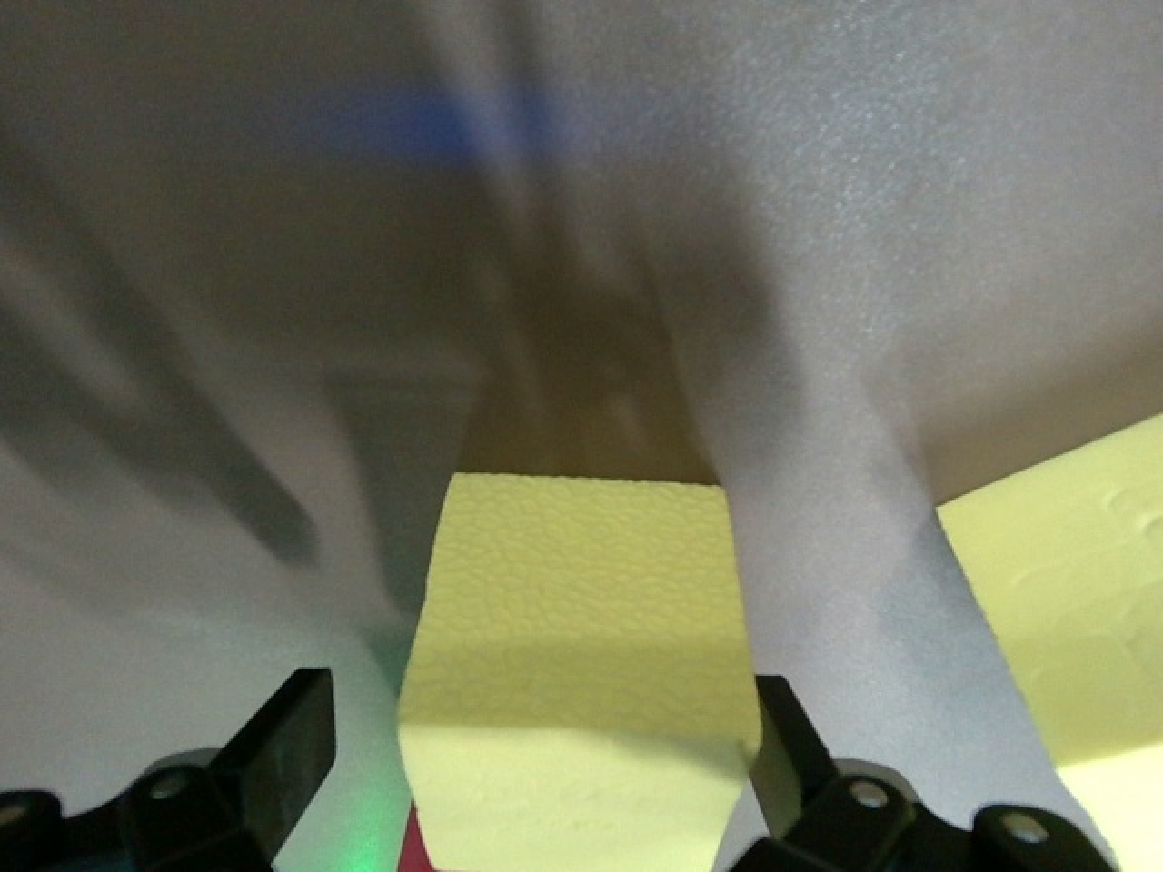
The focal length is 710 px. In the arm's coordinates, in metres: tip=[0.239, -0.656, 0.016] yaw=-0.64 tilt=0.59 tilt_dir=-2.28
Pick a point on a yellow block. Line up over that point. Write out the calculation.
Yellow block: at (578, 709)
Where the gripper would land: (542, 710)
Error right in the image ≈ 0.011 m
Error up in the image ≈ 0.048 m
Image right, in the arm's axes = (cos(yaw), sin(yaw)) = (cos(-0.64), sin(-0.64)) = (0.802, -0.597)
Image up, in the arm's axes = (-sin(yaw), cos(yaw)) = (0.597, 0.802)
Move = error right × image right + error up × image up = 0.011 × (0.802, -0.597) + 0.048 × (0.597, 0.802) = (0.037, 0.032) m
New position = tip + move = (0.239, -0.656) + (0.037, 0.032) = (0.276, -0.624) m
Length of the move = √(0.037² + 0.032²) = 0.049 m
Lined up to begin with (within 0.02 m)? 0.049 ≥ 0.02, so no
